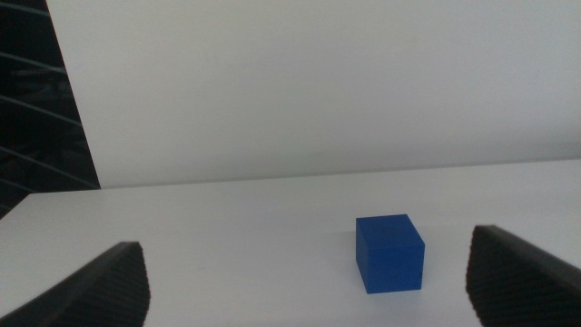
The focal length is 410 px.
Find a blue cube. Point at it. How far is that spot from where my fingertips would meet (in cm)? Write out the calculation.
Where the fingertips would meet: at (307, 264), depth ≈ 11.9 cm
Blue cube: at (390, 246), depth ≈ 35.4 cm
Ahead = object depth - fingertip depth = 35.4 - 11.9 = 23.5 cm
Right of the fingertips ≈ 7.9 cm
Down from the fingertips ≈ 4.1 cm
Straight-line distance = sqrt(ahead^2 + right^2 + down^2) = sqrt(23.5^2 + 7.9^2 + 4.1^2) = 25.1 cm
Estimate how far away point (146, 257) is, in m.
0.443
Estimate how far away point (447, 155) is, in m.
0.643
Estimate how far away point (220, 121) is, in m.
0.602
